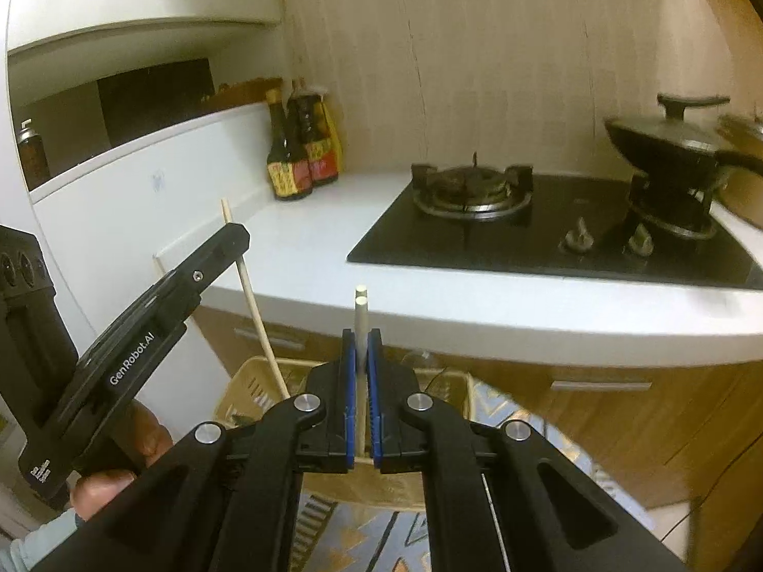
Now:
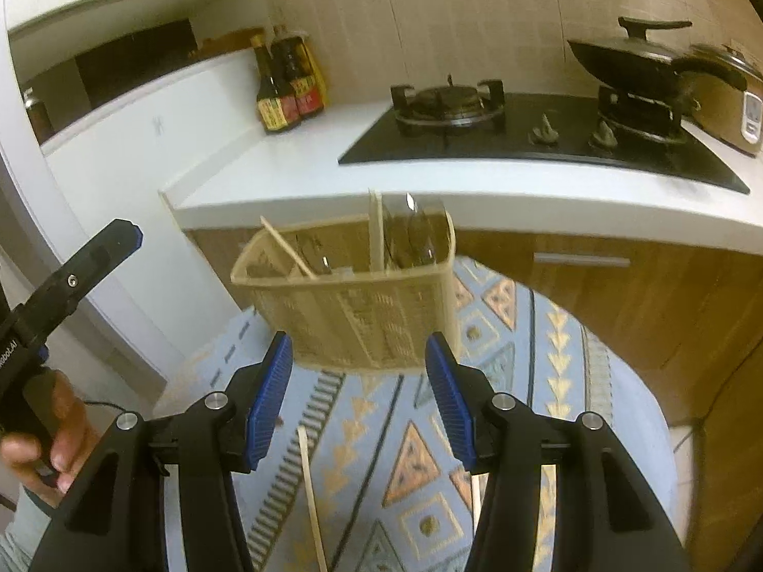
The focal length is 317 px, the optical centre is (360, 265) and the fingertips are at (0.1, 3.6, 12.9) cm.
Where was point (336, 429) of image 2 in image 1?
[321, 555]
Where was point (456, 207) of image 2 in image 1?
[474, 340]
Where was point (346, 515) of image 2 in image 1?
out of view
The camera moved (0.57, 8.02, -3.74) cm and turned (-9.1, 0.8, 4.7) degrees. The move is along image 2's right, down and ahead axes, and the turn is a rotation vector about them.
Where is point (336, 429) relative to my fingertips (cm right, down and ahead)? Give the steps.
Same point in image 1: (321, 555)
Lens distortion: too large to triangulate
Estimated depth ≈ 27.9 cm
Right of the camera ≈ -2.4 cm
Down from the camera ≈ 16.1 cm
Offset = (right, down, depth) - fingertips = (-2.4, 16.1, 27.9) - (0.1, 3.6, 12.9) = (-2.5, 12.5, 15.0) cm
Between the fingers? no
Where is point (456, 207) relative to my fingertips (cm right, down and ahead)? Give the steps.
Same point in image 1: (474, 340)
Lens distortion: too large to triangulate
Estimated depth ≈ 34.2 cm
Right of the camera ≈ 10.8 cm
Down from the camera ≈ -6.5 cm
Offset = (right, down, depth) - fingertips = (10.8, -6.5, 34.2) - (0.1, 3.6, 12.9) = (10.7, -10.1, 21.3) cm
Between the fingers? no
